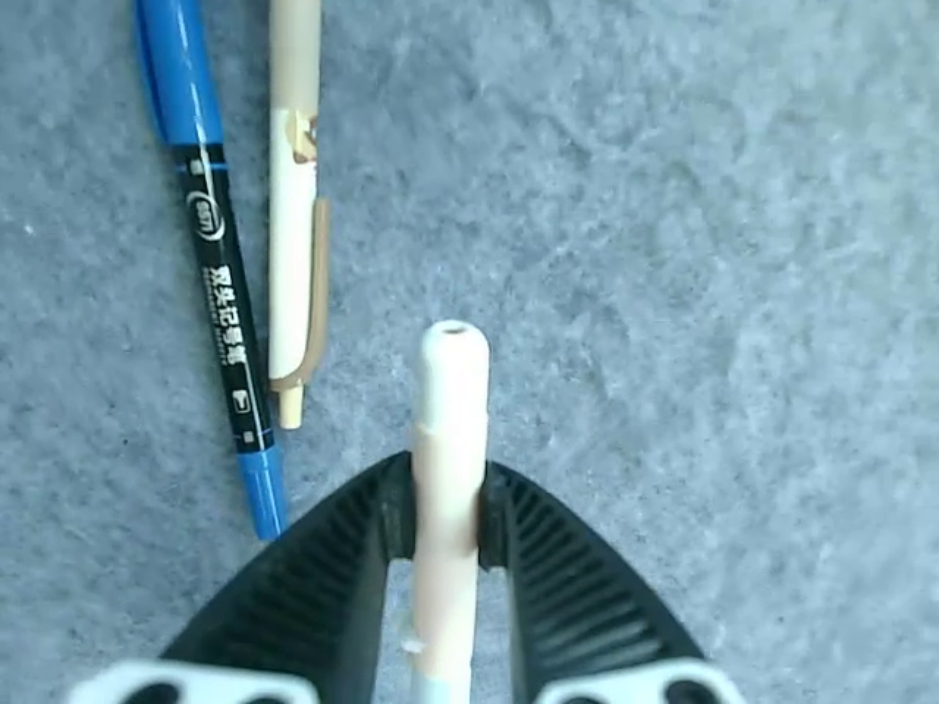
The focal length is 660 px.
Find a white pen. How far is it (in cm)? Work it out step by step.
Position in the image: (448, 426)
Edges: (416, 510), (478, 514)
Apparent size = √((478 - 416)² + (514 - 510)²) = 62 px
Physical size ≈ 1.1 cm
Depth = focal length · physical size / apparent size = 660 · 1.1 / 62 = 11.7 cm
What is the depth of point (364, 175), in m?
0.166
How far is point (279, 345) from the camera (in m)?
0.167
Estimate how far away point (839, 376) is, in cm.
18.9
